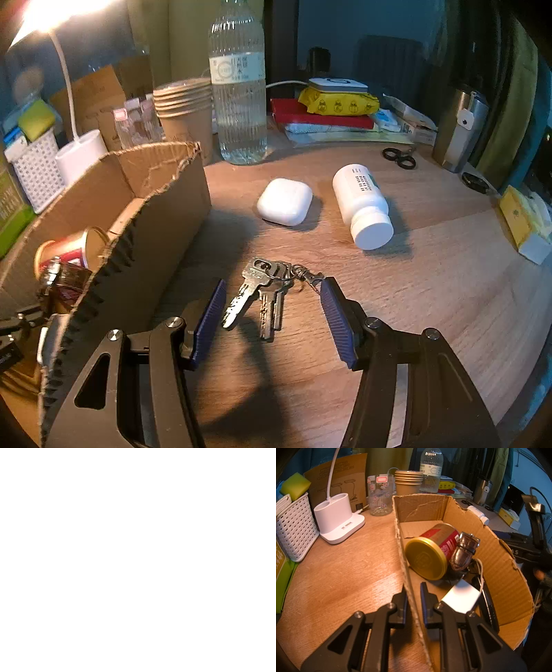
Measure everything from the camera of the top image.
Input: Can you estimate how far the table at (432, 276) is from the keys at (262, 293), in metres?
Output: approximately 0.149 m
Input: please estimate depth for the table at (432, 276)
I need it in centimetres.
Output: approximately 14.7 cm
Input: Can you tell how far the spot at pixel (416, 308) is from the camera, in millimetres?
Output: approximately 129 mm
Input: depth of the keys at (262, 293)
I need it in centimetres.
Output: approximately 14.3 cm
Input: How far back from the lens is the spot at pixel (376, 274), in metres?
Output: approximately 0.154 m
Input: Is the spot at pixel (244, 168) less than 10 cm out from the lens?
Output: no
